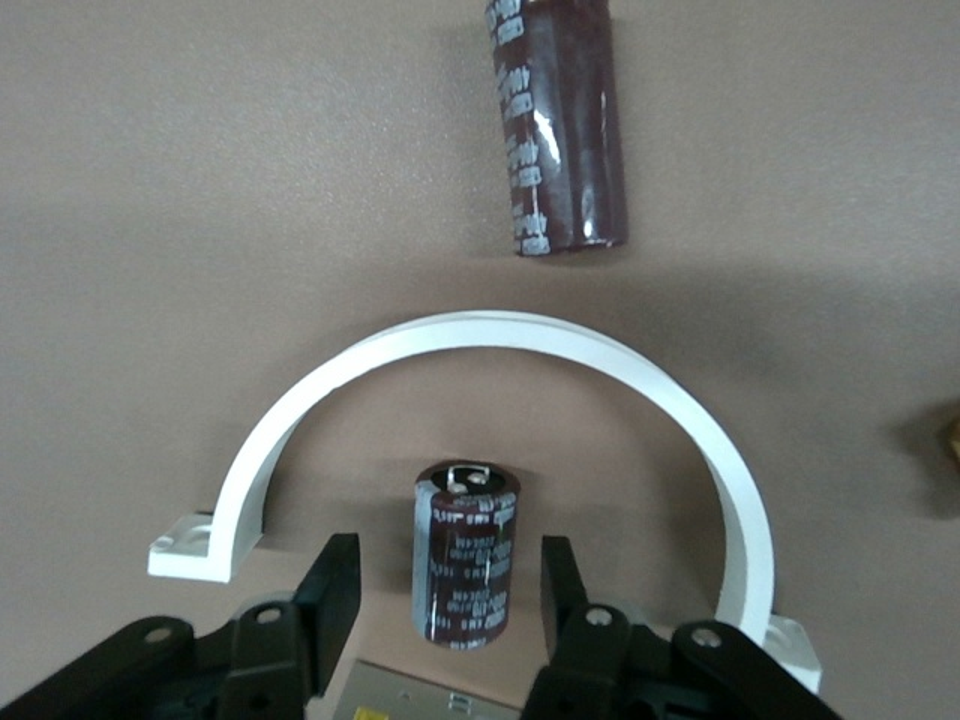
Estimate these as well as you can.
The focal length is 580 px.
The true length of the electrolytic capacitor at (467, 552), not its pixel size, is 2.1 in.
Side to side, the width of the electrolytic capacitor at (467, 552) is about 1.1 in.
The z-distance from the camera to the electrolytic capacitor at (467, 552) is 6.3 in.
